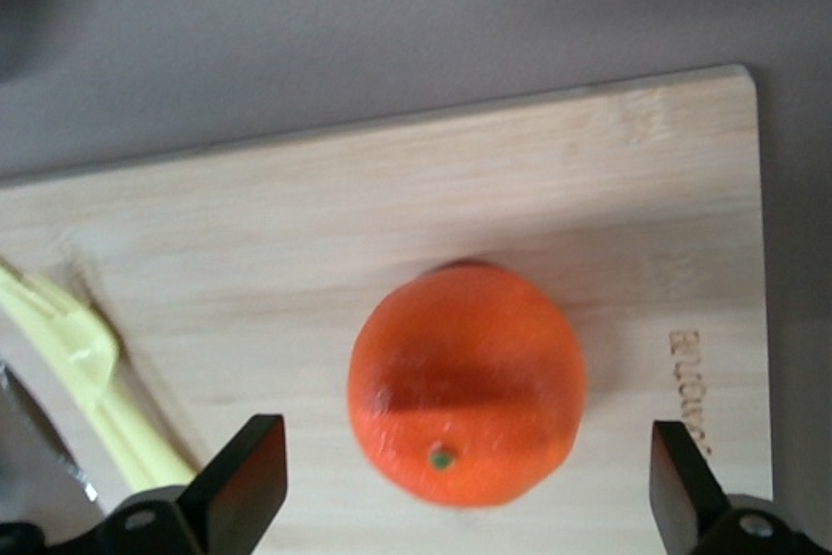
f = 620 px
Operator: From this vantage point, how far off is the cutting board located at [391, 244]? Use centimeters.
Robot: 21.8 centimeters
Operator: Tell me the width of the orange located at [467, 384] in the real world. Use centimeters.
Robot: 7.3 centimeters
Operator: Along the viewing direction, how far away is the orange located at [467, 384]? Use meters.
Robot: 0.175 meters
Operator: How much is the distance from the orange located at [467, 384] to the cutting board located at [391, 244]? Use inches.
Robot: 2.5 inches
